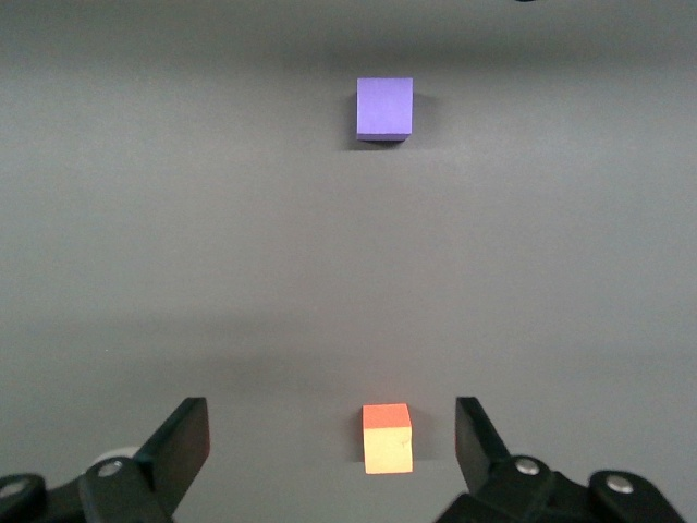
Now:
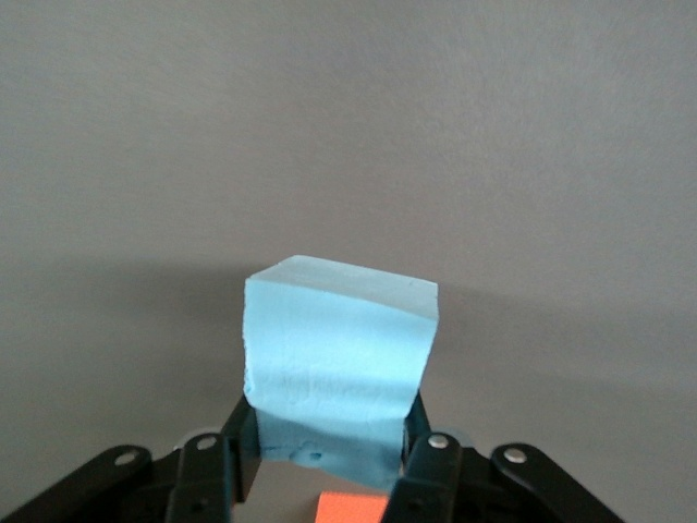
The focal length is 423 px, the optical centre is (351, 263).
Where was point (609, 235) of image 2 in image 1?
[488, 255]
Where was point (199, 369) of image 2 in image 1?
[294, 346]
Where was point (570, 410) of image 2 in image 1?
[484, 344]
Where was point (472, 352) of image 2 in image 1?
[431, 320]
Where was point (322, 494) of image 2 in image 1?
[364, 407]
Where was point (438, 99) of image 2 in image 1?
[398, 201]
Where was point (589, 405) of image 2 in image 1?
[493, 340]
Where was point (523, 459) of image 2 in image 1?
on the gripper
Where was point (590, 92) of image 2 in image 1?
[468, 190]
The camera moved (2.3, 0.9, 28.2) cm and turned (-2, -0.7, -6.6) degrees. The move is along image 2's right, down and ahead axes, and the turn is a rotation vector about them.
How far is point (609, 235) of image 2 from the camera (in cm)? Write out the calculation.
Match in image 1: (488, 255)
Lens distortion: small
Without the rotation = (488, 255) rotated by (2, 0.7, 6.6) degrees = (495, 256)
Disparity in x = 495 − 609 = -114 px
Pixels from centre = 495 − 351 = 144 px
Depth = (focal length × move right − pixels from centre × move ahead) / disparity = (423 × 2.3 − 144 × 28.2) / (-114) = (972.9 − 4060.8) / (-114) = -3087.9 / (-114) = 27.1 cm
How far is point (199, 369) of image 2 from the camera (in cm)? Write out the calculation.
Match in image 1: (294, 346)
Lens distortion: small
Without the rotation = (294, 346) rotated by (2, 0.7, 6.6) degrees = (291, 324)
Disparity in x = 291 − 199 = 92 px
Pixels from centre = 291 − 351 = -60 px
Depth = (focal length × move right − pixels from centre × move ahead) / disparity = (423 × 2.3 − (-60) × 28.2) / 92 = (972.9 − (-1692)) / 92 = 2664.9 / 92 = 29.0 cm
